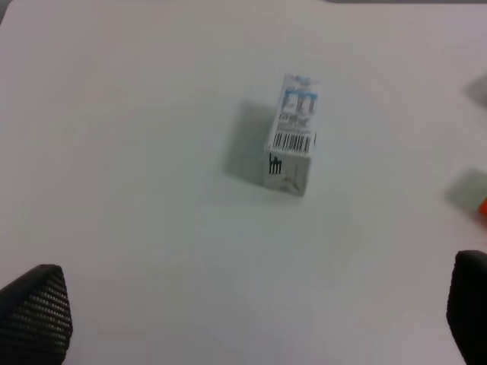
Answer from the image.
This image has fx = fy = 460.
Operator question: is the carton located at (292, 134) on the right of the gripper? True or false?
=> True
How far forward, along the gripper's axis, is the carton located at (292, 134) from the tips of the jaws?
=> Estimated 29.4cm.
